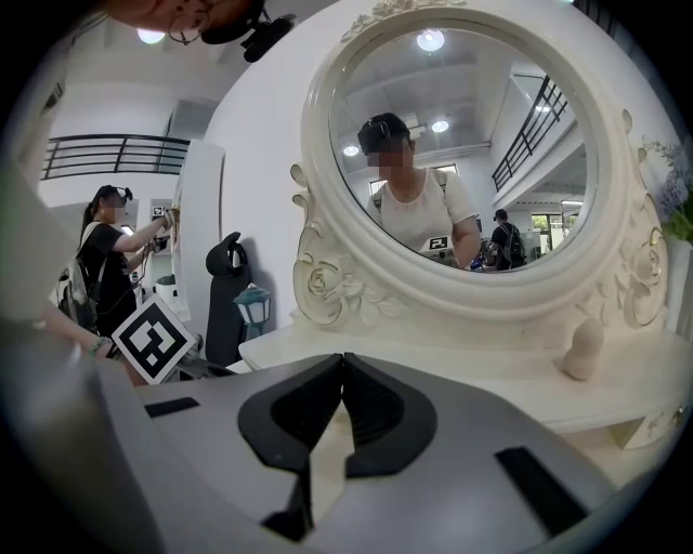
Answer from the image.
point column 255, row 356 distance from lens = 211 mm
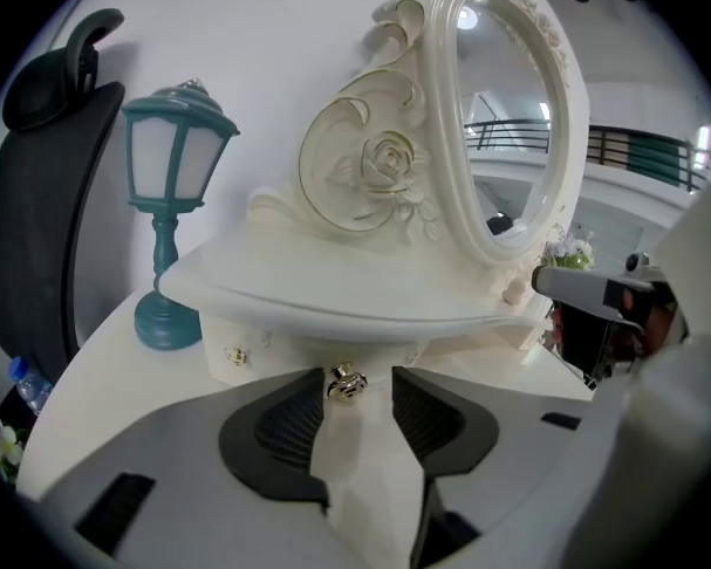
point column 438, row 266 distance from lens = 265 mm
